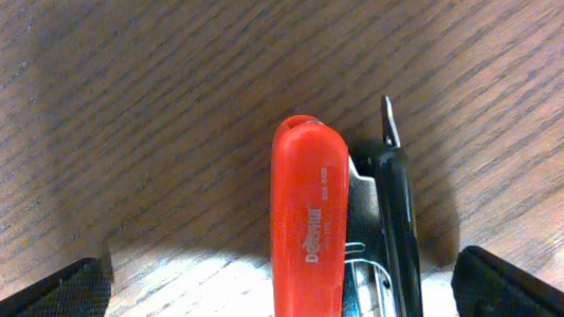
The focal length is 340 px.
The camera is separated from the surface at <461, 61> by 9.2 cm.
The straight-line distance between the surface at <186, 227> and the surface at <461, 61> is 8.8 cm.
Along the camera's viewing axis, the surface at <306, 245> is 7.8 cm out.
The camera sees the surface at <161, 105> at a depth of 9.1 cm.
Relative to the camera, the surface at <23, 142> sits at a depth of 9.2 cm.
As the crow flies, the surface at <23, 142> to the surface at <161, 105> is 4.0 cm.
